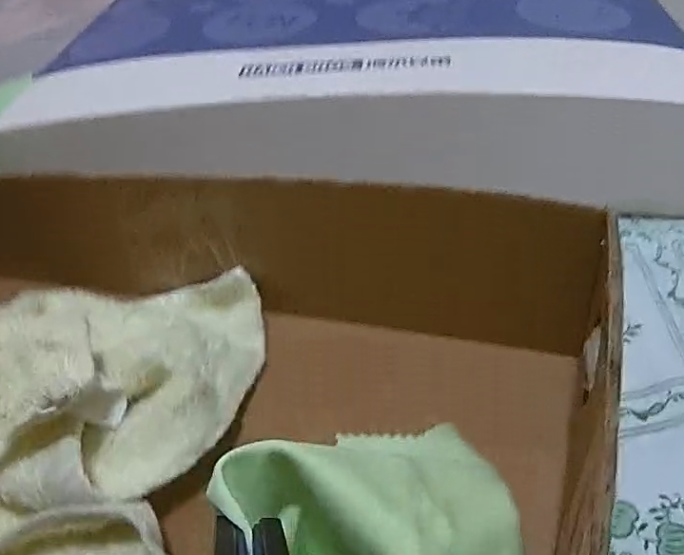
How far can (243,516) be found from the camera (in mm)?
129

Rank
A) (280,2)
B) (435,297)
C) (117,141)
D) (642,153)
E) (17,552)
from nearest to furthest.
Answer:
(17,552)
(435,297)
(642,153)
(117,141)
(280,2)

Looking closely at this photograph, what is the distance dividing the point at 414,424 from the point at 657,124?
0.543 ft

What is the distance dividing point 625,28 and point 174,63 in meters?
0.231

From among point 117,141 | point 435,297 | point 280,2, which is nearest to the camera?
point 435,297

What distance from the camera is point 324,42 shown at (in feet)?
1.114

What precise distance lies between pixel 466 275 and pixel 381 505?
0.122m

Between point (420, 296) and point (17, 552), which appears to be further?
point (420, 296)

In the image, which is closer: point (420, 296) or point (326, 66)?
point (420, 296)

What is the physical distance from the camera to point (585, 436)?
178 mm

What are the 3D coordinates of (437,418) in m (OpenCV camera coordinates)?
(0.032, 0.046, 0.233)

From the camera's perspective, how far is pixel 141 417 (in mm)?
211

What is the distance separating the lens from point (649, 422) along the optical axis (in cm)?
22.3

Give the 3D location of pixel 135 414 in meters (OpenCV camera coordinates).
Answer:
(-0.064, 0.042, 0.212)

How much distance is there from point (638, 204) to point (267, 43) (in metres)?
0.194

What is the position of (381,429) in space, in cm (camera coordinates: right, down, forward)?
(1.4, 5.0, 23.2)

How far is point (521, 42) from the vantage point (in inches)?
12.59

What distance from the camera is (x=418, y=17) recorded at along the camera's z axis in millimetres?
355

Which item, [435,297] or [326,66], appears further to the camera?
[326,66]

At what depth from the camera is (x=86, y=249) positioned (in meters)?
0.282

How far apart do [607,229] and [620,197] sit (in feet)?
0.361

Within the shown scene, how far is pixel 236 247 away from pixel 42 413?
0.097 metres

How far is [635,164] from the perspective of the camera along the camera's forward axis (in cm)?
28.9
